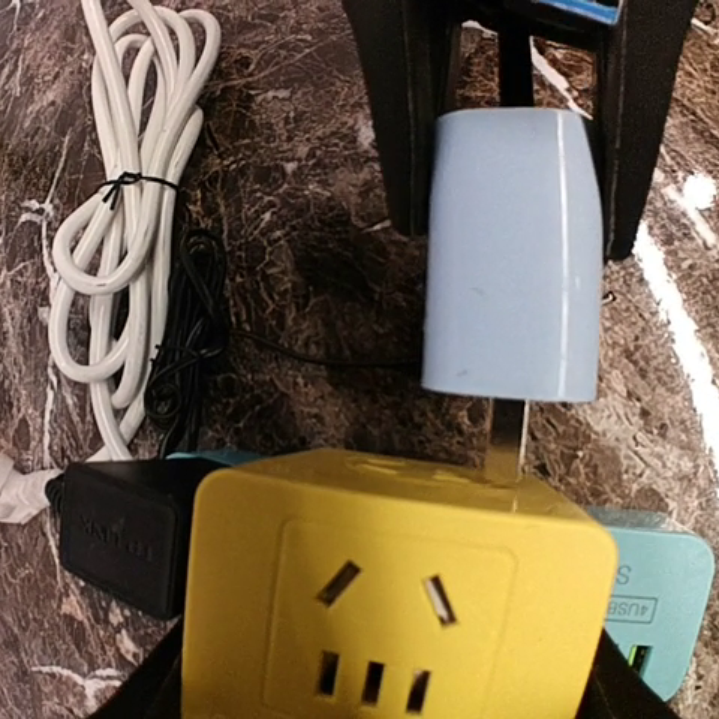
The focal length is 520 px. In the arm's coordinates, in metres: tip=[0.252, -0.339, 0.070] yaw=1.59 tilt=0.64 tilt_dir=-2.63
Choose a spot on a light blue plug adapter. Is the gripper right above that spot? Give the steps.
Light blue plug adapter: at (665, 569)
Going straight down, the gripper lands at: (347, 634)
Error right in the image ~ 0.070 m
Error up in the image ~ 0.004 m
Image right, in the arm's axes = (cos(yaw), sin(yaw)) = (cos(1.59), sin(1.59)) = (-0.019, 1.000)
Image up, in the arm's axes = (-sin(yaw), cos(yaw)) = (-1.000, -0.019)
Move = error right * image right + error up * image up = 0.070 * (-0.019, 1.000) + 0.004 * (-1.000, -0.019) = (-0.005, 0.070) m
New position = tip + move = (0.252, -0.339) + (-0.005, 0.070) = (0.247, -0.269) m
Distance to move = sqrt((-0.005)**2 + 0.070**2) = 0.070 m
Lined up (within 0.02 m)? 0.070 >= 0.02, so no
